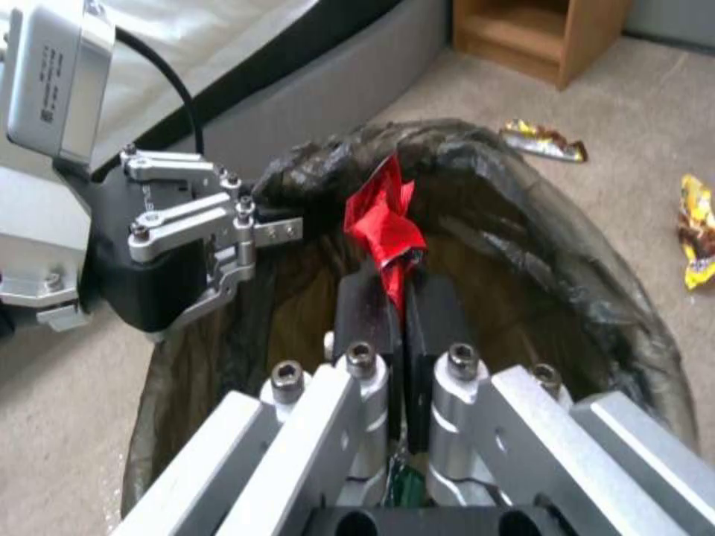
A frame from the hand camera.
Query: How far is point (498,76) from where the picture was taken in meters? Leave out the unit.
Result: 1.101
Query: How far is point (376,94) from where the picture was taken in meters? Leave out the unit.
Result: 1.073
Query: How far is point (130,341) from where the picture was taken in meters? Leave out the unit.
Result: 0.740
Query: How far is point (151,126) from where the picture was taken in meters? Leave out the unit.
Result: 0.787
